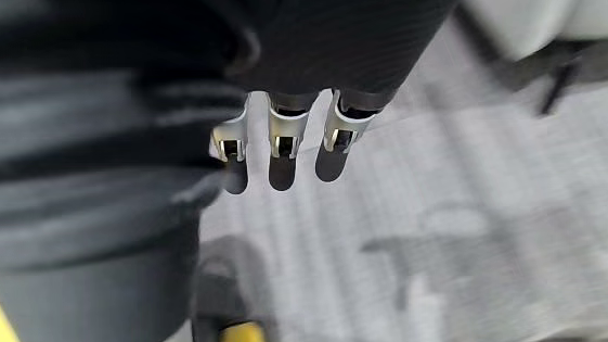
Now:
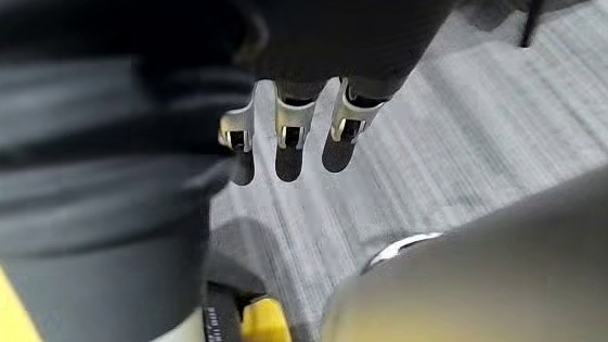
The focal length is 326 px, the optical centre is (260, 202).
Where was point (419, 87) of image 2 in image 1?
[433, 138]
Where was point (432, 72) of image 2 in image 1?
[447, 124]
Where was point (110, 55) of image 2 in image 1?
on the gripper
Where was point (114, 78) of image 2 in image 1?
on the gripper
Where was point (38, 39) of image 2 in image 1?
on the gripper
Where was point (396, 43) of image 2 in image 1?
on the gripper
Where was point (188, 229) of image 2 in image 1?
on the gripper
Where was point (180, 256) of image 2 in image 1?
on the gripper
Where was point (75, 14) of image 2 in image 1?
on the gripper
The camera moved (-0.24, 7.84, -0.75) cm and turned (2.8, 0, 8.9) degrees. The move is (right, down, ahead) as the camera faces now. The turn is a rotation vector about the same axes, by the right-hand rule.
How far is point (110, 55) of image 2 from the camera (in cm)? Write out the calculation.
Match in image 1: it moves with the camera, so can't triangulate
Estimated depth ≈ 4.4 cm
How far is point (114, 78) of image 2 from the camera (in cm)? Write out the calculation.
Match in image 1: it moves with the camera, so can't triangulate
Estimated depth ≈ 4.5 cm
